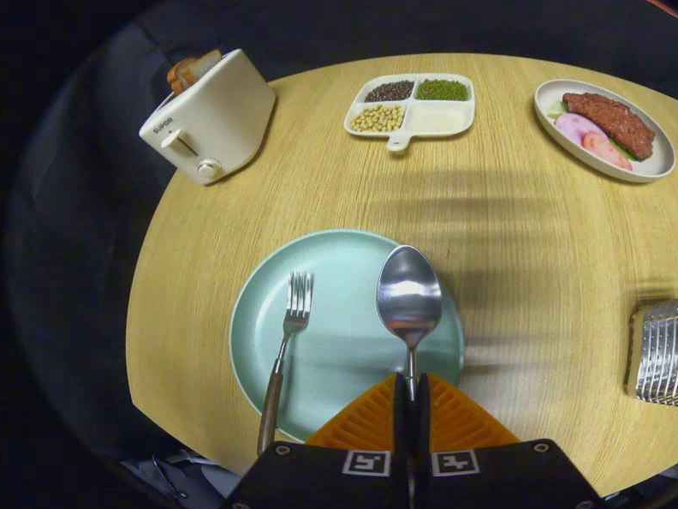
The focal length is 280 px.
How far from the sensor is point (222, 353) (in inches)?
11.35

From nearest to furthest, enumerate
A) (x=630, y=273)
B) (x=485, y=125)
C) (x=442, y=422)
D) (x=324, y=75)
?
(x=442, y=422), (x=630, y=273), (x=485, y=125), (x=324, y=75)

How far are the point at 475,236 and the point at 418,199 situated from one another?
7.1cm

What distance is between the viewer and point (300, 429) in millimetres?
195

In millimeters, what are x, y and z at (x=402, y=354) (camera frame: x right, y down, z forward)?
(47, 90, 204)

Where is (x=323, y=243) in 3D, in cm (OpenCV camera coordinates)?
(-1.5, -1.1, 25.7)

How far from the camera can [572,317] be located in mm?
166

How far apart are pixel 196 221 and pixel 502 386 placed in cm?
45.0

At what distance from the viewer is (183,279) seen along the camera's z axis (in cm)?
35.9

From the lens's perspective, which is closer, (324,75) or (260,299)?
(260,299)

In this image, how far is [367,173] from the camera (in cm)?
29.8

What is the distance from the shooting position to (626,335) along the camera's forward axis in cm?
13.3

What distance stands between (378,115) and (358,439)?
368 millimetres

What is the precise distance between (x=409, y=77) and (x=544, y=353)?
443 millimetres

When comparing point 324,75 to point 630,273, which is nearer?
point 630,273

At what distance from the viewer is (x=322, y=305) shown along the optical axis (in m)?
0.247

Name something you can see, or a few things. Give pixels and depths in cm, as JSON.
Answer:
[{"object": "fork", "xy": [286, 347], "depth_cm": 24.5}, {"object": "round wooden table", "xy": [543, 227], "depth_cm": 20.4}, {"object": "pale green plate", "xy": [337, 356], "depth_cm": 22.5}, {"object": "spoon", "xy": [409, 297], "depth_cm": 16.5}, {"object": "white toaster", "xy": [209, 120], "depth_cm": 28.8}]

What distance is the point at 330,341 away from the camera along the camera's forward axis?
23.2 centimetres
